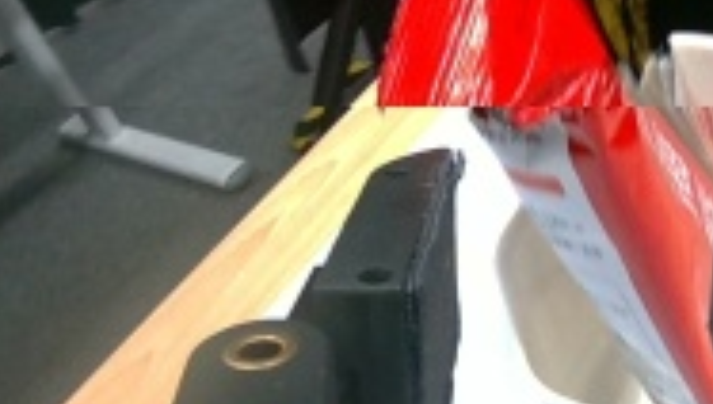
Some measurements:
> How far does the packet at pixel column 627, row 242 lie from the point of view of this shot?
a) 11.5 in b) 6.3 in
b
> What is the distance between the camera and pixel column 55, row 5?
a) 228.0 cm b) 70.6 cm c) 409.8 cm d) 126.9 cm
a
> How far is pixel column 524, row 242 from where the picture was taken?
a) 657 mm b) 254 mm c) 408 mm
b
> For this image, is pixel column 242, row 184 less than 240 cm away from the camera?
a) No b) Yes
b
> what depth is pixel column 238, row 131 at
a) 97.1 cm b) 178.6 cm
b
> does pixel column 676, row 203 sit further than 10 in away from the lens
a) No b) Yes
a
